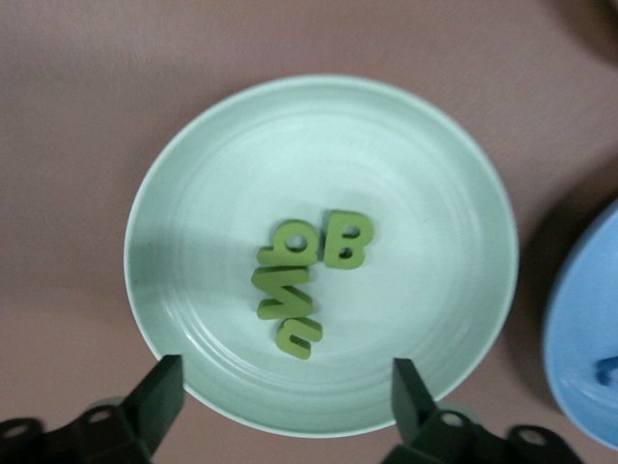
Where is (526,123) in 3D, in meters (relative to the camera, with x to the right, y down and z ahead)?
(0.109, -0.057, 0.188)

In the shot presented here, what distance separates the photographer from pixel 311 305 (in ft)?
0.690

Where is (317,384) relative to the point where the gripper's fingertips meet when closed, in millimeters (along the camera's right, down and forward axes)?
(14, 29, 66)

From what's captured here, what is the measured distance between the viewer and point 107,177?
0.648ft

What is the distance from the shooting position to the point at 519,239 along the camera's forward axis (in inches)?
8.21

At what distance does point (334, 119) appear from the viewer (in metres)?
0.178

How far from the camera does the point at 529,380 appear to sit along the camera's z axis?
0.239 metres

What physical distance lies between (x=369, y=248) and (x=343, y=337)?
58 mm

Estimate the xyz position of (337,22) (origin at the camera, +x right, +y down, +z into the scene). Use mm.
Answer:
(12, -100, 174)

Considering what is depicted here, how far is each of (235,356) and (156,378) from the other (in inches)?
3.79

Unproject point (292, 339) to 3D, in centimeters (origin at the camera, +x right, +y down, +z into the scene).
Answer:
(-1.2, 6.0, 21.8)

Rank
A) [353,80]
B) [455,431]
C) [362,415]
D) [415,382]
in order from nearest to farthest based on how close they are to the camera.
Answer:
[455,431] < [415,382] < [353,80] < [362,415]

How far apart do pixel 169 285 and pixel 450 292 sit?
0.156 metres

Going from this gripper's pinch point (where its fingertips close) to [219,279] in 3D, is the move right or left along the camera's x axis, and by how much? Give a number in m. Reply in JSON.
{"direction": "left", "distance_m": 0.042}

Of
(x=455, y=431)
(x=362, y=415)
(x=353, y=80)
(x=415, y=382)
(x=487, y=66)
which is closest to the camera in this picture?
(x=455, y=431)

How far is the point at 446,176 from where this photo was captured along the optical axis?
18.6 cm

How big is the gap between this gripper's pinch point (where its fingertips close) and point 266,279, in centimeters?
5.8

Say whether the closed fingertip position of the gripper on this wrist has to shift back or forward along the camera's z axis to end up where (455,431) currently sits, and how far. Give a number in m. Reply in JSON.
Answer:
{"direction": "back", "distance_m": 0.063}

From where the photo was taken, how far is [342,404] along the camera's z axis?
22.7 centimetres

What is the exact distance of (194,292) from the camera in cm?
21.0

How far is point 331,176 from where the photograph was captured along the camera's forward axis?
0.193 meters

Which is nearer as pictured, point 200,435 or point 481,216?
point 481,216

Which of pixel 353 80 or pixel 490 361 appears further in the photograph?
pixel 490 361

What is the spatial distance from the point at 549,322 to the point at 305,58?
0.189m

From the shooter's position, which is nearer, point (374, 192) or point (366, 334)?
point (374, 192)

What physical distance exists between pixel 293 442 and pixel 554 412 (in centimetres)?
17.7

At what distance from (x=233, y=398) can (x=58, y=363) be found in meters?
0.117
